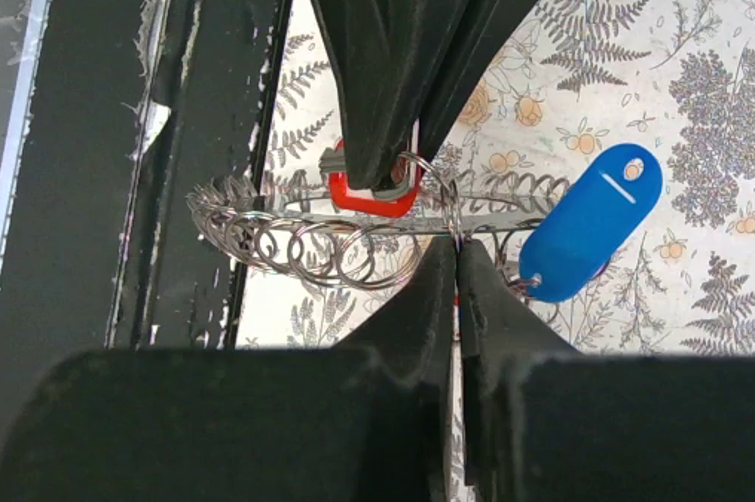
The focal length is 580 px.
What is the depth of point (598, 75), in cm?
38.2
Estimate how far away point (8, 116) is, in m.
0.312
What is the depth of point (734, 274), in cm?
39.8
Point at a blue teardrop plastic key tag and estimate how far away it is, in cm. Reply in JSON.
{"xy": [613, 196], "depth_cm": 14.7}
